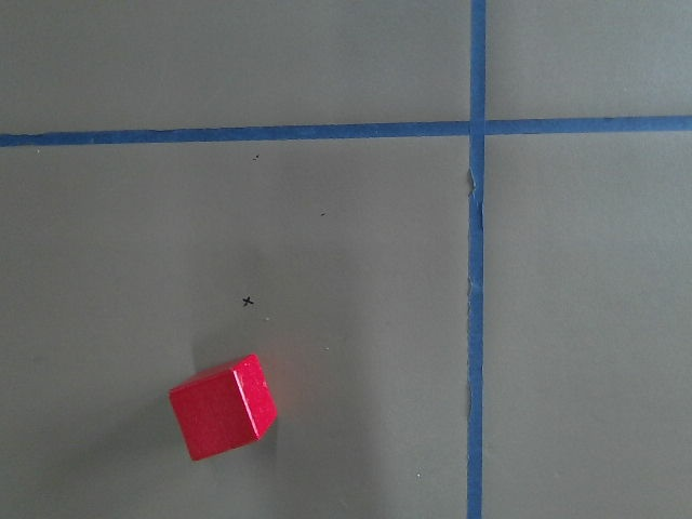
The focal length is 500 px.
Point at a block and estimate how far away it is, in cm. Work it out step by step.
Location: (224, 408)
Endpoints: (179, 424), (269, 391)
Size in the image = sqrt((269 - 179)**2 + (424 - 391)**2) = 96 px
Physical size ~ 6.4 cm
Distance from the camera = focal length * physical size / size in the image = 500 * 6.4 / 96 = 33.3 cm
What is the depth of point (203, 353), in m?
0.378
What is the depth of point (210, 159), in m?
0.373
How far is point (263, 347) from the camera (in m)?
0.373
